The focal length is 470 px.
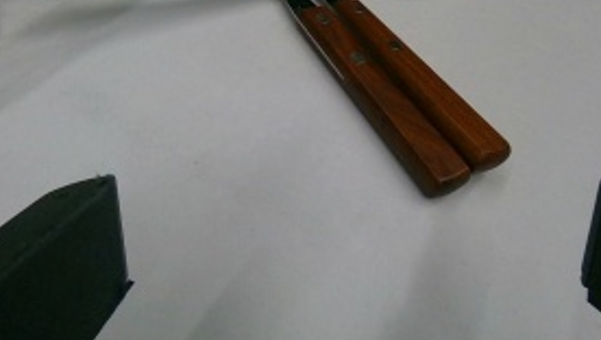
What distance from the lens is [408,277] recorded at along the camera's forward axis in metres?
0.14

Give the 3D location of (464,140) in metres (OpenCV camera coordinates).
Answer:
(0.054, -0.010, 0.154)

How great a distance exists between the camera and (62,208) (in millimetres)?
70

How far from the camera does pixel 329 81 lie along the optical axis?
0.606 feet

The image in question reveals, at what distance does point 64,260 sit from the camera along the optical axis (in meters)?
0.07

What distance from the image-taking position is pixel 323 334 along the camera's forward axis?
0.12 meters

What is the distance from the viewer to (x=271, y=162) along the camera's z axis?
158mm

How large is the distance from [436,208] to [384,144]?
0.03m

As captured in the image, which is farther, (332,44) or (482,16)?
(482,16)

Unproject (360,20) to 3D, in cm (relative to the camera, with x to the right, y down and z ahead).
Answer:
(2.5, -6.1, 19.3)

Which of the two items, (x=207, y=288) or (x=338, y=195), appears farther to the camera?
(x=338, y=195)

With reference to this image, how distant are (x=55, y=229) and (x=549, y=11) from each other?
0.25 metres

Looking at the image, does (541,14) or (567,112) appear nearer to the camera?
(567,112)

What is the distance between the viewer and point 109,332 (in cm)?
11.9

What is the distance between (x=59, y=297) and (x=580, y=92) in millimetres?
211

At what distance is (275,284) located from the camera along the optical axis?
13.2 centimetres

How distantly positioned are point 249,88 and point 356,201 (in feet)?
0.20

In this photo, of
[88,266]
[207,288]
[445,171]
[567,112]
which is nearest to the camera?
[88,266]

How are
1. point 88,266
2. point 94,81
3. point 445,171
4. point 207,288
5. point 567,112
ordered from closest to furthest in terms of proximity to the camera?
1. point 88,266
2. point 207,288
3. point 445,171
4. point 94,81
5. point 567,112

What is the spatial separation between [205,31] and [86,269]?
0.467 feet

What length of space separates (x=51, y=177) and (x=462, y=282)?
5.01 inches

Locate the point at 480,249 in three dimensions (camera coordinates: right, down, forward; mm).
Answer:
(56, 25, 146)

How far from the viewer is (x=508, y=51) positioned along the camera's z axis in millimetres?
212
